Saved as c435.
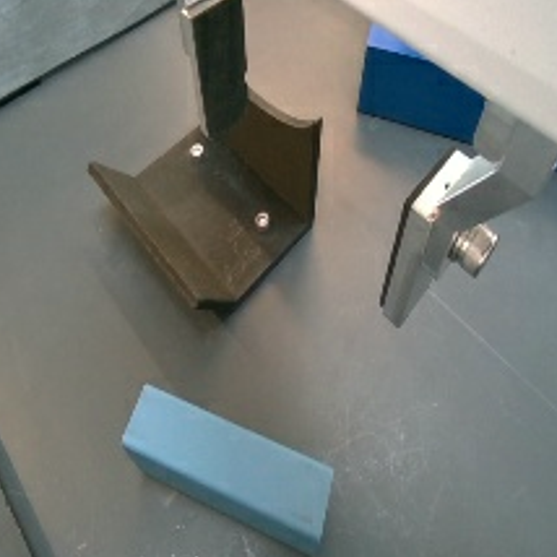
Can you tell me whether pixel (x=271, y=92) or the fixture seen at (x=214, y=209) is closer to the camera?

fixture seen at (x=214, y=209)

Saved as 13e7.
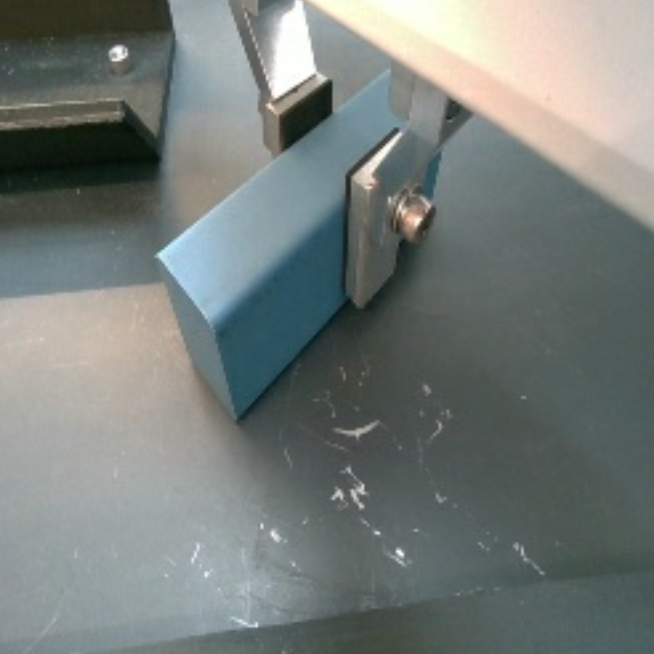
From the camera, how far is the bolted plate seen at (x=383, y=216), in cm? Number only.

12.7

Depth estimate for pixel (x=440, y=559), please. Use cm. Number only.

11.4

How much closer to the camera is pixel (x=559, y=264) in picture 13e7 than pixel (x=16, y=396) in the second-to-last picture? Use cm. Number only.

8.5

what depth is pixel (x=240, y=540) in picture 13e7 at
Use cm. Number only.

11.4

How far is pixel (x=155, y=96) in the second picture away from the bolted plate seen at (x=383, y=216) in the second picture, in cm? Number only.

13.0

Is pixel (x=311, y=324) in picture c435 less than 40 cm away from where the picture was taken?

yes

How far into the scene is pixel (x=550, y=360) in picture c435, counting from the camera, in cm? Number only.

25.6

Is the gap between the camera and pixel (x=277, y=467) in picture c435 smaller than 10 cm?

no

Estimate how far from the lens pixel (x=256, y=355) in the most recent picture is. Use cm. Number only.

12.6

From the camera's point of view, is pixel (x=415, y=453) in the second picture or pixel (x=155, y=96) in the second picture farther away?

pixel (x=155, y=96) in the second picture

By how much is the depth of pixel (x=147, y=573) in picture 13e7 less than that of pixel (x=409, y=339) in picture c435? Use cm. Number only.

15.3

